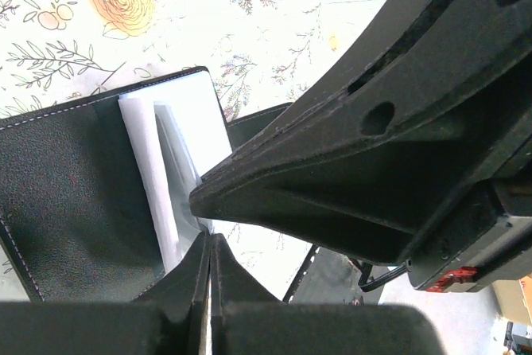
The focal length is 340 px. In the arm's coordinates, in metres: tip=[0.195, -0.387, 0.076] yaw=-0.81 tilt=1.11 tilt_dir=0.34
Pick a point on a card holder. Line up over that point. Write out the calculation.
Card holder: at (47, 159)
Spot straight below the gripper: (144, 234)
Gap right in the image ~ -0.055 m
Gap up in the image ~ 0.037 m
Image right, in the arm's axes = (cos(yaw), sin(yaw)) = (cos(-0.81), sin(-0.81)) = (0.689, -0.724)
Image up, in the arm's axes = (-sin(yaw), cos(yaw)) = (0.724, 0.689)
Move = gap right * image right + gap up * image up = -0.055 * (0.689, -0.724) + 0.037 * (0.724, 0.689) = (-0.011, 0.065) m
Goal = tip + move = (0.195, -0.387) + (-0.011, 0.065) = (0.184, -0.322) m
Length of the move = sqrt((-0.011)**2 + 0.065**2) = 0.066 m
Lined up already (within 0.02 m)? 0.066 >= 0.02, so no
